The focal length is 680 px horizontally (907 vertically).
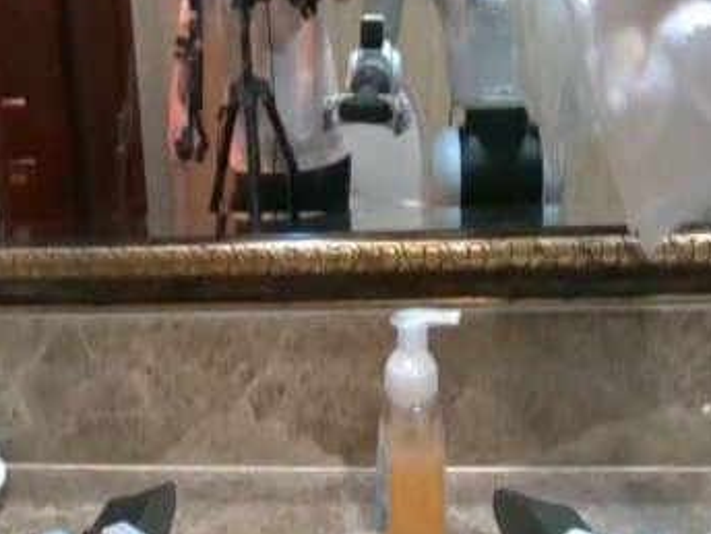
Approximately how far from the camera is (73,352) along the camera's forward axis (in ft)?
2.020

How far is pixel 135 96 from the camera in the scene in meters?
1.927

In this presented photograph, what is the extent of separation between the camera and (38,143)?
6.026 ft

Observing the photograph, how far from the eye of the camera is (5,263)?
580mm

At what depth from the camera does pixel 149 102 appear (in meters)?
1.930

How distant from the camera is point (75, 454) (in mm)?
629

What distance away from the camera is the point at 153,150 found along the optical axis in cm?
194.3

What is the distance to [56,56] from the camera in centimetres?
179.8
